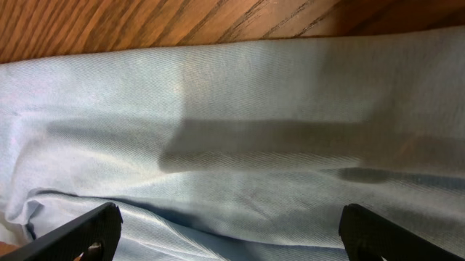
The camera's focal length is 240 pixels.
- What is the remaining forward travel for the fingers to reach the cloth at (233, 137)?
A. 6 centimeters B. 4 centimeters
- B
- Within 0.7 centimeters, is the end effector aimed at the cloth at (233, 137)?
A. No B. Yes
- A
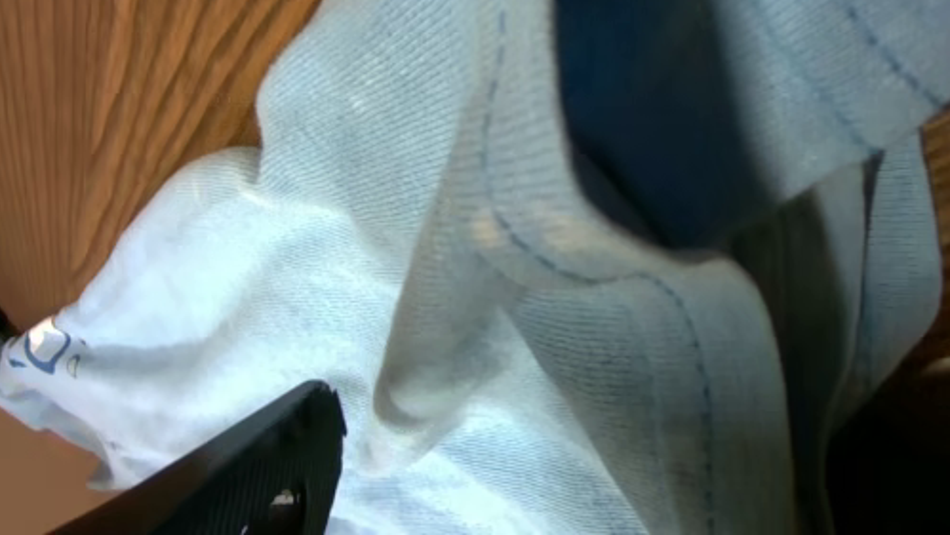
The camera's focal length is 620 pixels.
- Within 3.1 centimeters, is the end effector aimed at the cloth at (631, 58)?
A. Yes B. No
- B
